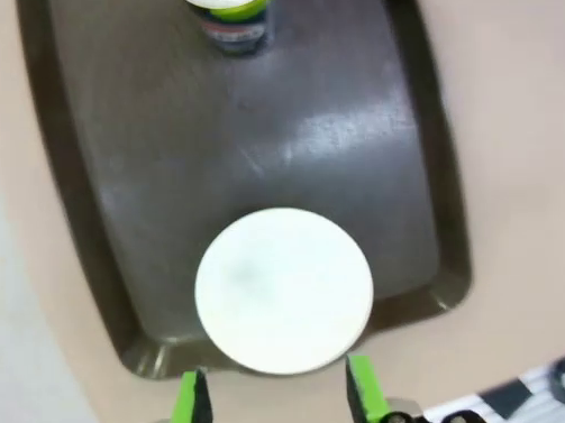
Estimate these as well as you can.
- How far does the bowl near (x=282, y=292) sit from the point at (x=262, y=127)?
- 0.117 m
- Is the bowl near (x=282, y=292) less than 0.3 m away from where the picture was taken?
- Yes
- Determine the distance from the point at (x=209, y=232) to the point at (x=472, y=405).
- 0.467 m
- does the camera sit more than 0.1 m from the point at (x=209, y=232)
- Yes
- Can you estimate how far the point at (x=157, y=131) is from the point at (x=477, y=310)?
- 0.297 m
